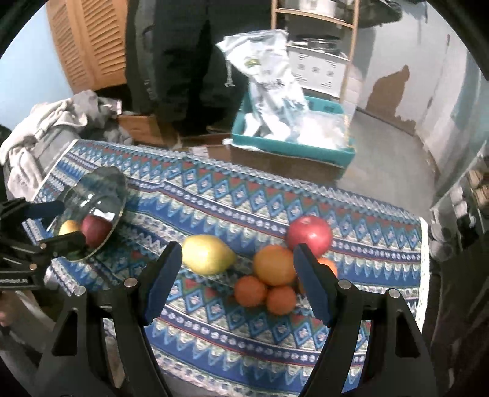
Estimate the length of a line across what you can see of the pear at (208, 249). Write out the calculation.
Actual size ≈ 6.1 cm
Endpoints: (208, 234), (210, 276)
Size in the image = √((210 - 208)² + (276 - 234)²) = 42 px
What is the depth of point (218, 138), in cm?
80.1
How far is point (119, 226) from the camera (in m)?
0.331
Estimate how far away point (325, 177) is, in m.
0.530
